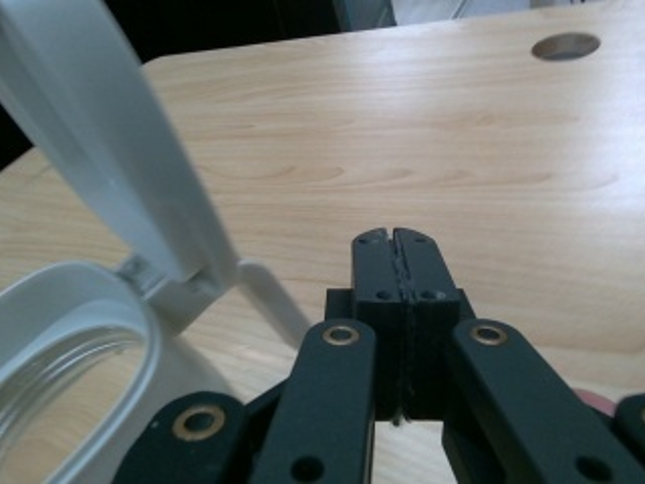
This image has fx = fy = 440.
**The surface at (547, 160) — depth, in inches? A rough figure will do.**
Roughly 10 in from the viewpoint.

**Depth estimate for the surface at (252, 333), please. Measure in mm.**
Close to 228 mm.

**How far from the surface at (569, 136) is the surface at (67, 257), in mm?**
I get 356 mm.

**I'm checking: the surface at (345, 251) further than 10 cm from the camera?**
Yes.

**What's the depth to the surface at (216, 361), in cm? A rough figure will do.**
Close to 22 cm.

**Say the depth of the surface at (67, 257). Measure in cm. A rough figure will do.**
The depth is 34 cm.

